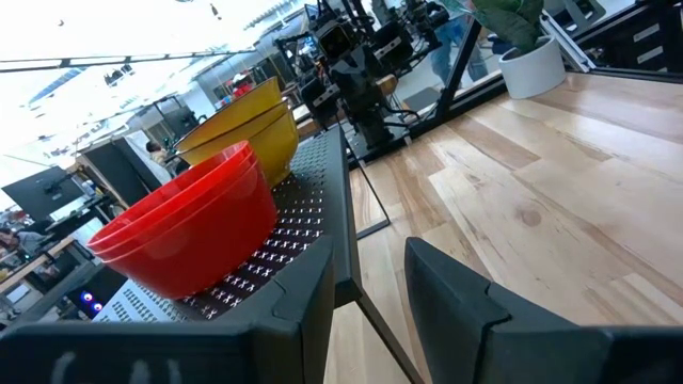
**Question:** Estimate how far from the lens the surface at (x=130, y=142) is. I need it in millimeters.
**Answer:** 3753

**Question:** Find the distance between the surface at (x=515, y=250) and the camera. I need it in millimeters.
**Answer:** 308

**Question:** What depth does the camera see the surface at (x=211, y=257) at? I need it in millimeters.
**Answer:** 193

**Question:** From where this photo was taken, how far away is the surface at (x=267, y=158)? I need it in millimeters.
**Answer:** 316

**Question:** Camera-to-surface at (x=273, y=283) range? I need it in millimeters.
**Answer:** 73

